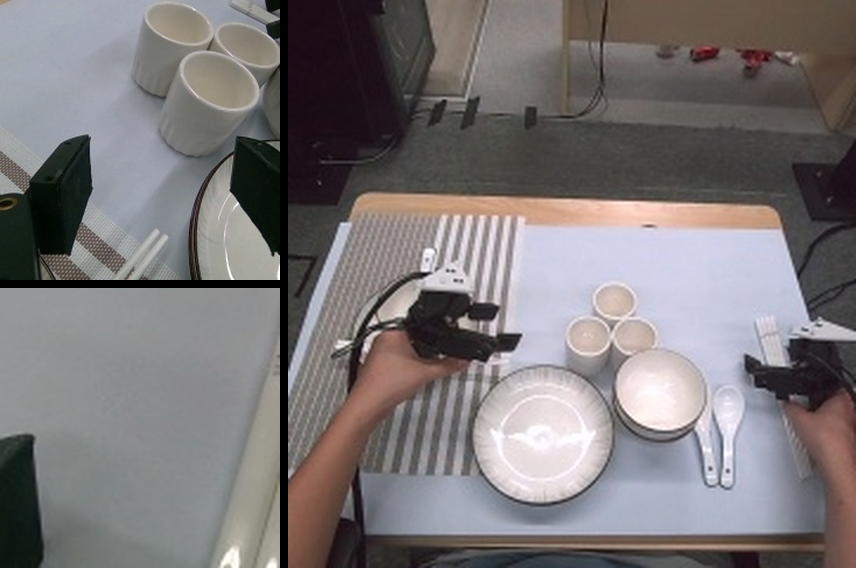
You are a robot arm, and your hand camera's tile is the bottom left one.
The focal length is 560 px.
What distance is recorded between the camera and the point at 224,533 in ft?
0.32

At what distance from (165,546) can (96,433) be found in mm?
28

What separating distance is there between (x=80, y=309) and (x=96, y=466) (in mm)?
40

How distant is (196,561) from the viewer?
0.10 m

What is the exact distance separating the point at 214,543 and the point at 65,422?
3.9cm

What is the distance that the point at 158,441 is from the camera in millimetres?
112

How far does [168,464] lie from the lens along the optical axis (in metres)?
0.11

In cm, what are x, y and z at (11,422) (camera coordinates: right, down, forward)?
(-2.6, -0.1, 11.8)

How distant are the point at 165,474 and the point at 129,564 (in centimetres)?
1.9

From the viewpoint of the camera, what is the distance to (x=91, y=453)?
113 millimetres

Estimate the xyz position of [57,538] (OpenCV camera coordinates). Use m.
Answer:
(-0.015, 0.020, 0.105)

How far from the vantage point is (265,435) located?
0.339ft

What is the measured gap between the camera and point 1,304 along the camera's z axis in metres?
0.13

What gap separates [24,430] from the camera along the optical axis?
0.12 m

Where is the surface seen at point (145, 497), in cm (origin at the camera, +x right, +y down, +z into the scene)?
(0.1, 1.3, 10.7)

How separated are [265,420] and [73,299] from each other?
0.06 metres

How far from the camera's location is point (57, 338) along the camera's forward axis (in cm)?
12.7
